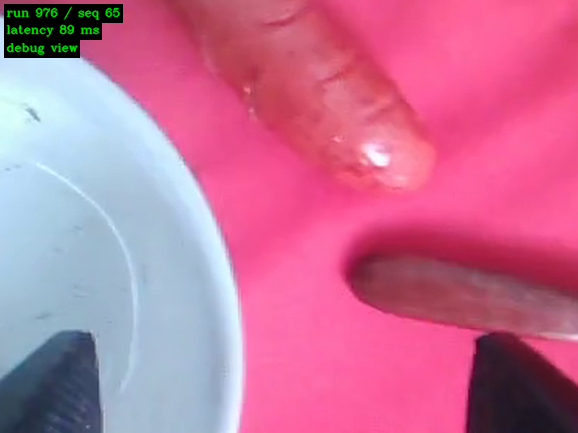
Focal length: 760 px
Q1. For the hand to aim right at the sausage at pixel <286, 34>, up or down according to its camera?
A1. Up.

